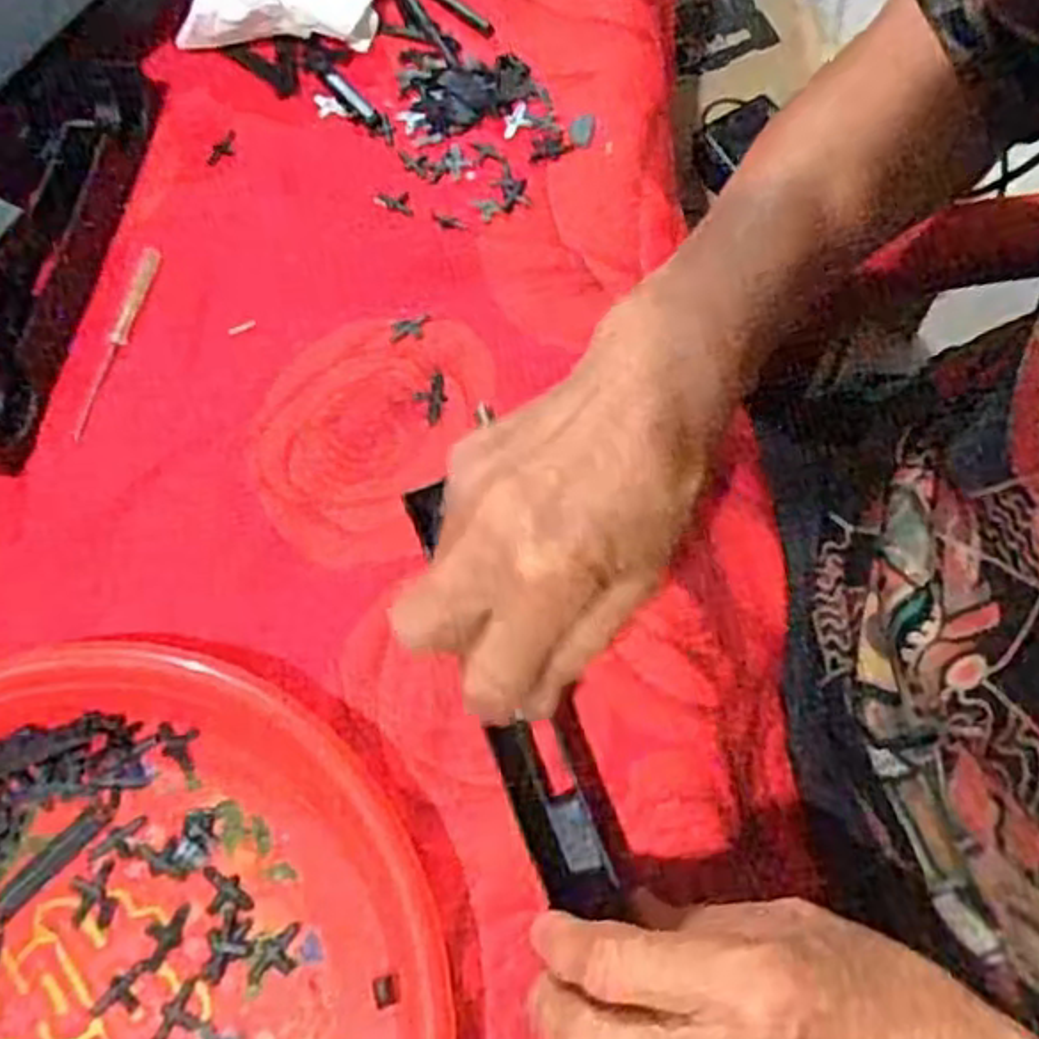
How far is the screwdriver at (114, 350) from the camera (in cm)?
44.9
